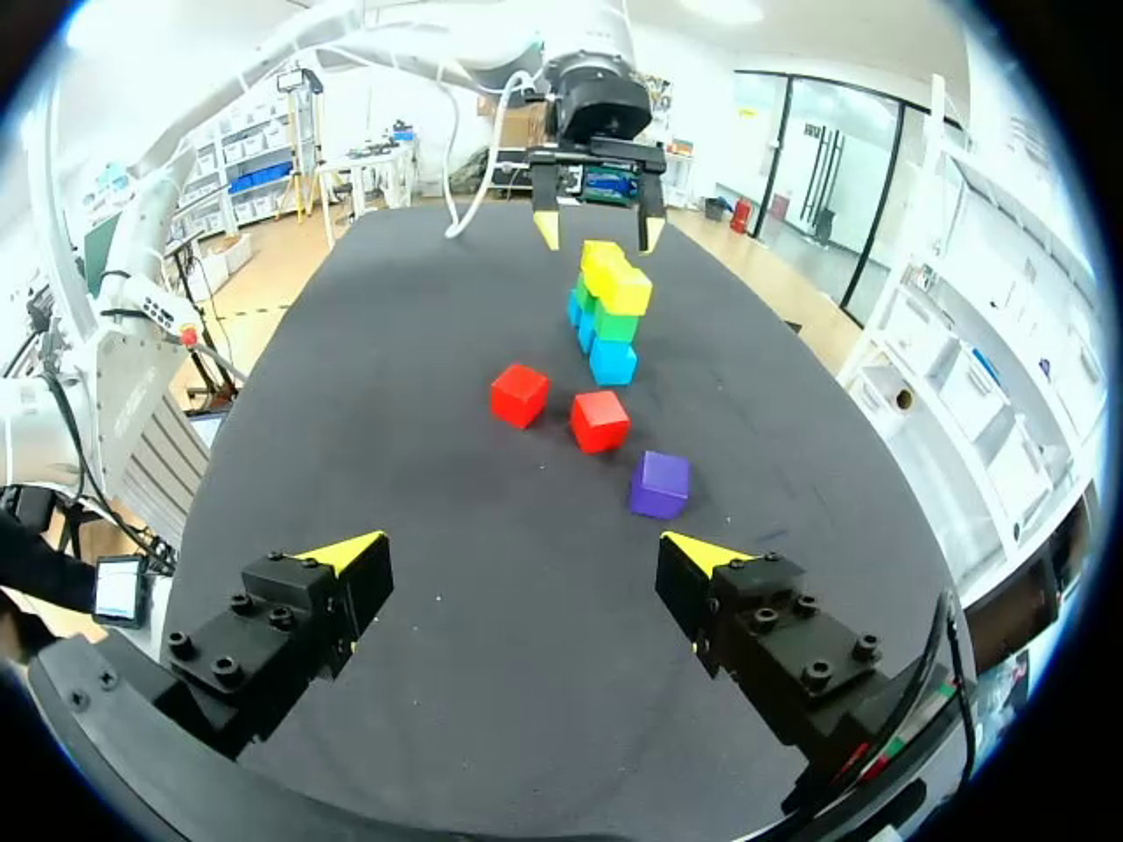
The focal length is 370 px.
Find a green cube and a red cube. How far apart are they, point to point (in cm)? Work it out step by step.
Green cube: pixel (615, 328), depth ≈ 29.2 cm
Red cube: pixel (599, 420), depth ≈ 24.0 cm
Offset in the image plane ≈ 7.6 cm
Depth offset = 29.2 − 24.0 = 5.2 cm
Total distance = √(offset in the image plane² + depth offset²) = √(7.6² + 5.2²) = 9.2 cm
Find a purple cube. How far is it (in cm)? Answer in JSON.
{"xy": [660, 481], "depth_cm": 20.7}
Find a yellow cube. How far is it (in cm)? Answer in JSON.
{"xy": [629, 297], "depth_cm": 27.2}
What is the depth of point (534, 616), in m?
0.173
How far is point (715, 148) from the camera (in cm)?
357.0
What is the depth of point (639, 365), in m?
0.332
